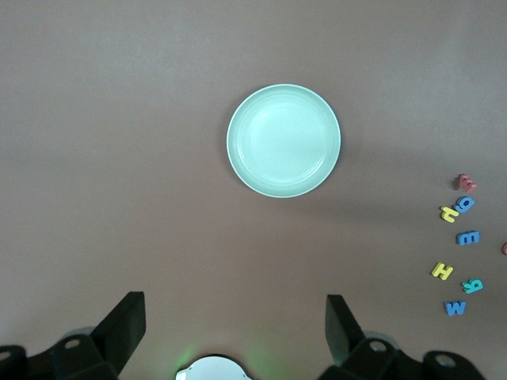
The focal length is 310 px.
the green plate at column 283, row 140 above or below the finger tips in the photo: above
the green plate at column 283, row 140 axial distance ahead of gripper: 41 centimetres
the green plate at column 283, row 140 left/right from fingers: 6 centimetres right
